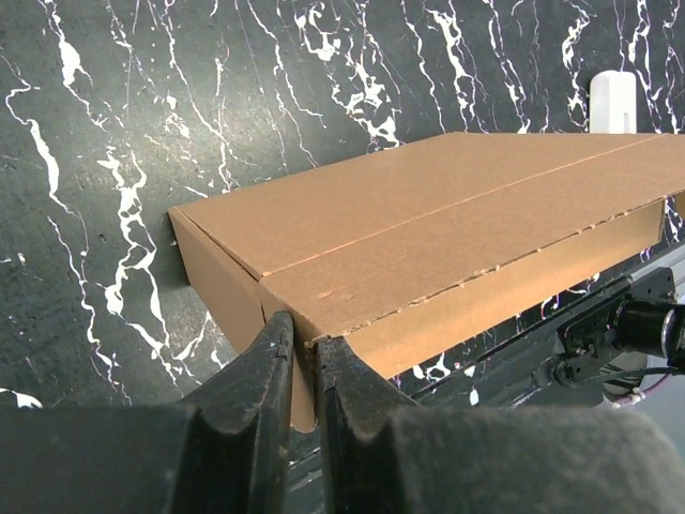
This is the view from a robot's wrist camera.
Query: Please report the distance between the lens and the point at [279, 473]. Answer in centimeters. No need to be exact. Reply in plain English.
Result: Seen from the camera, the point at [279, 473] lies at a depth of 10 centimeters.
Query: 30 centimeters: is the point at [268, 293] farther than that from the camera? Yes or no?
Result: No.
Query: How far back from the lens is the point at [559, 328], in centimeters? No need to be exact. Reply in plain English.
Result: The point at [559, 328] appears at a camera distance of 53 centimeters.
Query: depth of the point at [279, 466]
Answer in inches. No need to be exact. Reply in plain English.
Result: Seen from the camera, the point at [279, 466] lies at a depth of 4 inches.
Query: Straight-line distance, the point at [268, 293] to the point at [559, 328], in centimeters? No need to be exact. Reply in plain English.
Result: The point at [268, 293] and the point at [559, 328] sit about 46 centimeters from each other.
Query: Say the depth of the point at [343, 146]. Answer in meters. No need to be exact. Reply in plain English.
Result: The point at [343, 146] sits 0.39 meters from the camera.
